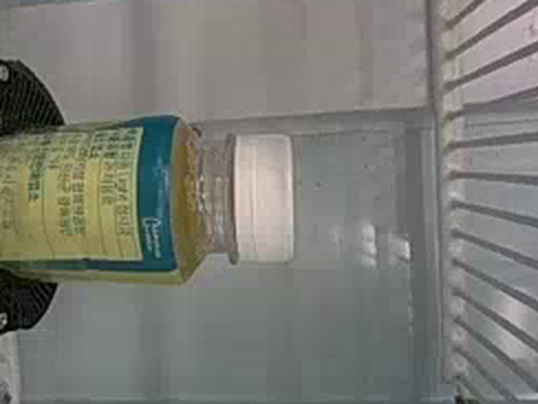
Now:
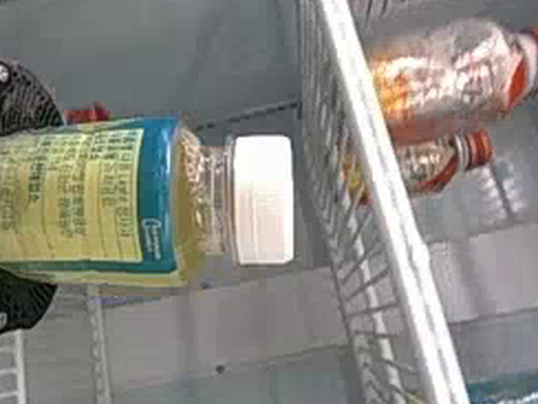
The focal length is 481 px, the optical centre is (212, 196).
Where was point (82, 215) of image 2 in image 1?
moved
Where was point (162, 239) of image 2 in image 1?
moved
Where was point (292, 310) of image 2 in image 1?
[337, 39]
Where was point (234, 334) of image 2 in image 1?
[227, 72]
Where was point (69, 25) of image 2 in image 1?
out of view
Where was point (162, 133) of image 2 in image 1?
moved
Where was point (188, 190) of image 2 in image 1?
moved
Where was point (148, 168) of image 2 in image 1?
moved
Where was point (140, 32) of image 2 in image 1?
out of view
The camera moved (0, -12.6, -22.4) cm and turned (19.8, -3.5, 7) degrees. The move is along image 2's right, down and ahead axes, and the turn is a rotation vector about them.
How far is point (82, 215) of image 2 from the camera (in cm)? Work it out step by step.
In image 1: it moved, so can't triangulate
Depth ~ 13.9 cm
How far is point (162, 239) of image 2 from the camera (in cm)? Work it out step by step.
In image 1: it moved, so can't triangulate
Depth ~ 13.8 cm
